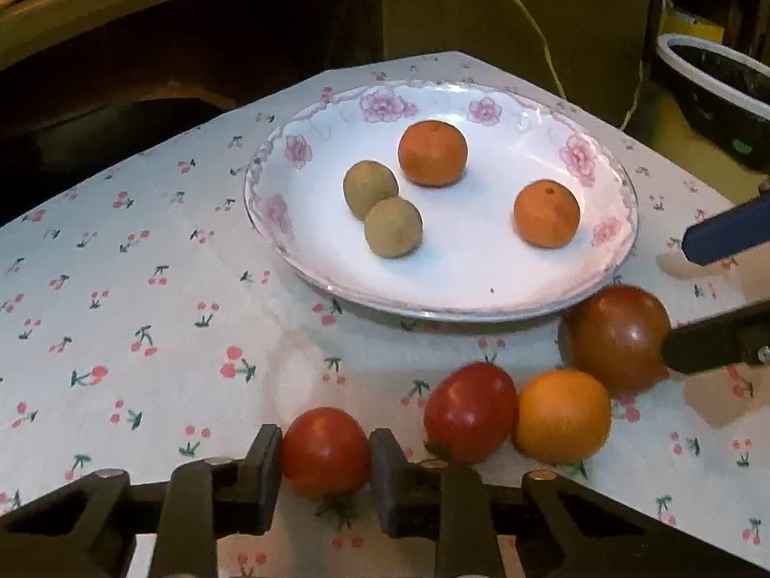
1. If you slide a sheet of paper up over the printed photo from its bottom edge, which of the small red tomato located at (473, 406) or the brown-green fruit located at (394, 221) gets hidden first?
the small red tomato
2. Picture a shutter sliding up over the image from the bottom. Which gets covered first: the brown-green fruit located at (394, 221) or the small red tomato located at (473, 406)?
the small red tomato
